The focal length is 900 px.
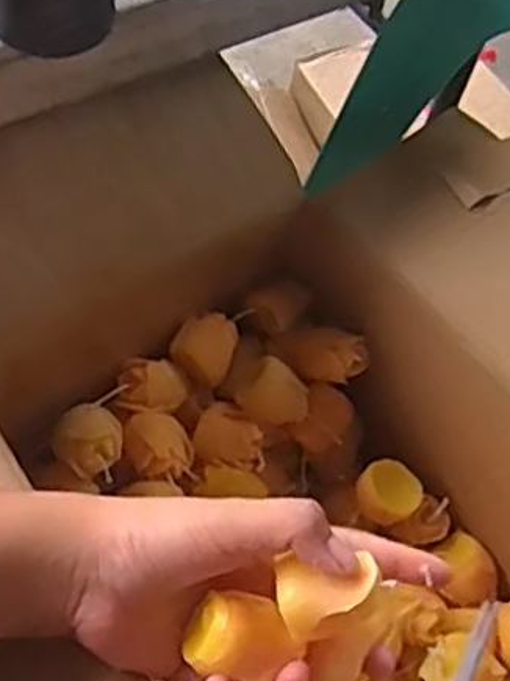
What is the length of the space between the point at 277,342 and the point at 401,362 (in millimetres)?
81

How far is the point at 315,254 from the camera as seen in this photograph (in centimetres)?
54.9

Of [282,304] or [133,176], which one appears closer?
[133,176]

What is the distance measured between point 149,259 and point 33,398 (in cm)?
10.7

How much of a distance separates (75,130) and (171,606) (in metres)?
0.245

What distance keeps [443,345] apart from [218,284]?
0.450 ft

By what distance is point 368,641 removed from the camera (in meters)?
0.372

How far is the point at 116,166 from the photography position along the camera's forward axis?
48.4 cm

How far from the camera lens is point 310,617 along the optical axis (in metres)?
0.338

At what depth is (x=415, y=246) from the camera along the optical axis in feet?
1.745

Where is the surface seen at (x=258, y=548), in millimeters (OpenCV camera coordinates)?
(1, 77, 337)

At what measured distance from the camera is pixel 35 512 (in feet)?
1.144

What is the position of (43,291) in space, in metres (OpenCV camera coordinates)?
(-0.118, -0.027, 0.492)

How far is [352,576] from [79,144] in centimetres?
26.3

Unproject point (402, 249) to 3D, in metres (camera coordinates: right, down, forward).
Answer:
(0.087, -0.054, 0.531)

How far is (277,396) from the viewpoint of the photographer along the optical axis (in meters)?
0.548

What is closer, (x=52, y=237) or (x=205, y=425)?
(x=52, y=237)

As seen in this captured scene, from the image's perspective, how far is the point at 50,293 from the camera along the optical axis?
1.621ft

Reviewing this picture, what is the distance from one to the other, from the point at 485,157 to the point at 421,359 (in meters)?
0.132

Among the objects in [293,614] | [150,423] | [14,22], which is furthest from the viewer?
[150,423]

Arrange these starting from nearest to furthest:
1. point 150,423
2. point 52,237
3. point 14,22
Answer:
point 14,22 → point 52,237 → point 150,423

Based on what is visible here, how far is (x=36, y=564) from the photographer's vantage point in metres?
0.344

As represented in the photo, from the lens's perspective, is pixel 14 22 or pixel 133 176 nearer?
pixel 14 22
